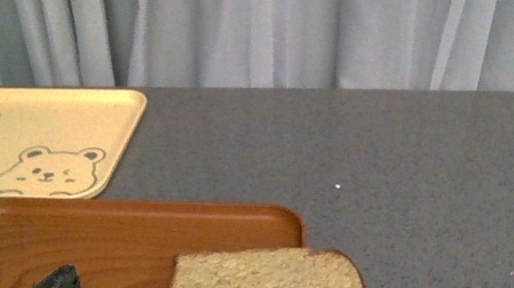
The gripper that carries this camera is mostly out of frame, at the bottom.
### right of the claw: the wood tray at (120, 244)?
Nope

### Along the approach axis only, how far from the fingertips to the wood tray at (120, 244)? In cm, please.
About 29.1 cm

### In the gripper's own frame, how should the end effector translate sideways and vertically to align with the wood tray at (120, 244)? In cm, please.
Left: 12.8 cm, then down: 22.5 cm

